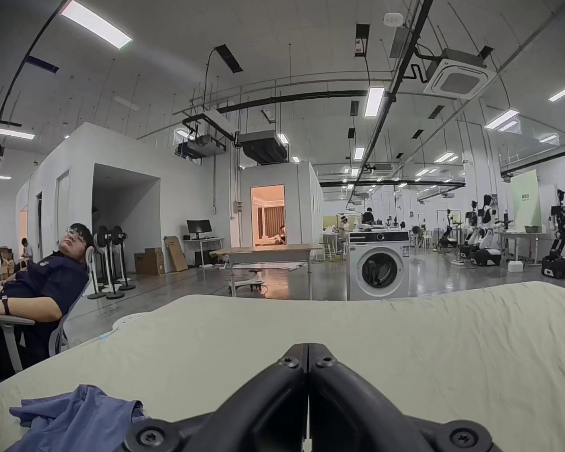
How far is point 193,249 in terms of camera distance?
599.4 centimetres

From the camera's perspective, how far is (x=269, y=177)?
7.215 meters

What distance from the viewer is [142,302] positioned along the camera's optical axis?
265.7 cm

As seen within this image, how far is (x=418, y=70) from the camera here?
3.066 meters

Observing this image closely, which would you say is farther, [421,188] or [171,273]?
[421,188]

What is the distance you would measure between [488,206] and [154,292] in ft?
21.640

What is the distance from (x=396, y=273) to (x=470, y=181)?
610.8 centimetres

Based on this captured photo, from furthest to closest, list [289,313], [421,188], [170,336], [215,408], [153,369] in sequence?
[421,188]
[289,313]
[170,336]
[153,369]
[215,408]

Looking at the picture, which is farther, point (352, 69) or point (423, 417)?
point (352, 69)

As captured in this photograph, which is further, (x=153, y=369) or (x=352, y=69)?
(x=352, y=69)

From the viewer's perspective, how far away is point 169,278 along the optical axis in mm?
4311

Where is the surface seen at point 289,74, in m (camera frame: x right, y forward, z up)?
(0.078, 5.401, 4.209)

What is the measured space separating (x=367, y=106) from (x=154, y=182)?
16.757ft

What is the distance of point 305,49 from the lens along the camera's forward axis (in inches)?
173.67

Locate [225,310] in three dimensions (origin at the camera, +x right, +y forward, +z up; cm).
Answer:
(-23.4, 84.1, -33.1)

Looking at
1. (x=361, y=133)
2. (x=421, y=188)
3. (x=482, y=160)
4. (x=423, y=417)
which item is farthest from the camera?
(x=361, y=133)

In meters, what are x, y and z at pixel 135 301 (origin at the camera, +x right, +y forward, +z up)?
(-2.139, 2.690, -1.010)

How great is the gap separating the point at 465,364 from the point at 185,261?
5.866m

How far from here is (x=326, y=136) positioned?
8.770 m

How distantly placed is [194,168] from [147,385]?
22.186 feet

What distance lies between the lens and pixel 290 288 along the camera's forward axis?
11.228 ft

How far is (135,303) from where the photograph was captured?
2.624m

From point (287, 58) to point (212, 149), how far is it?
319.8 centimetres
